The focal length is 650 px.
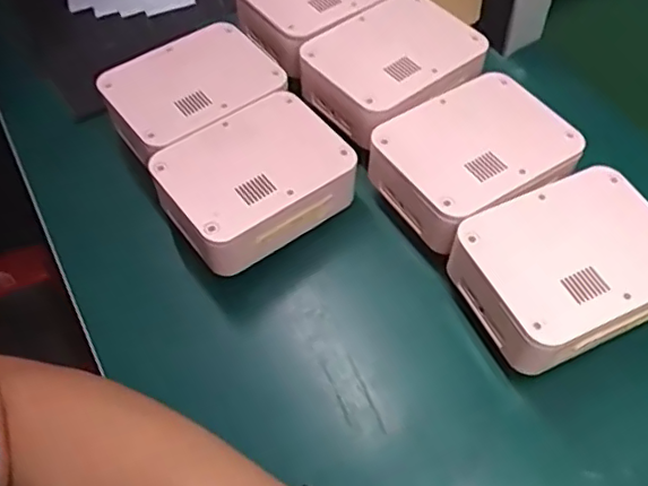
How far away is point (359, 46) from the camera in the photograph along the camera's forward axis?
0.535m

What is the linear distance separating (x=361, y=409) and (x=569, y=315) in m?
0.143

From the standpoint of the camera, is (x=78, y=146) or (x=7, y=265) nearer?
(x=78, y=146)

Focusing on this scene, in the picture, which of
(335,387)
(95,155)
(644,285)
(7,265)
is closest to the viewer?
(644,285)

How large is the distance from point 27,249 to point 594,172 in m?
0.663

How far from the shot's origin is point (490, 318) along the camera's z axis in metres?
0.412

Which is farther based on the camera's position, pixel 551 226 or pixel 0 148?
pixel 0 148

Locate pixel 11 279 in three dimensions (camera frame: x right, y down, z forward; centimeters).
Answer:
(-40.1, 4.7, 84.0)

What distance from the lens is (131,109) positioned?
1.684 feet

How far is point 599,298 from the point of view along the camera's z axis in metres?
0.384

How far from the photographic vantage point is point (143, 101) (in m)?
0.512

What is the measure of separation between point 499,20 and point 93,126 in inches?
14.09

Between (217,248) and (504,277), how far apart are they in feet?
0.607

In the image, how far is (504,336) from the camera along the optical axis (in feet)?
1.311

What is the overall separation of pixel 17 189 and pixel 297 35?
39.6 centimetres

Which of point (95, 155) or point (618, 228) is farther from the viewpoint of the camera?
point (95, 155)

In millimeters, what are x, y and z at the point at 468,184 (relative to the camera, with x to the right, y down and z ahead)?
(96, -39, 433)

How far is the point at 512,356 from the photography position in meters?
0.392

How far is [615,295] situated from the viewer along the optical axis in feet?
1.264

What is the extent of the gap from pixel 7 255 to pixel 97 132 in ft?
1.060

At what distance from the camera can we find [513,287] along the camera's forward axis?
0.387 meters

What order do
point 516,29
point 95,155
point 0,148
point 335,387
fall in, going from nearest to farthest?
point 335,387
point 516,29
point 95,155
point 0,148

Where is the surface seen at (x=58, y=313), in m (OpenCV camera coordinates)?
(-0.361, 0.096, 0.889)
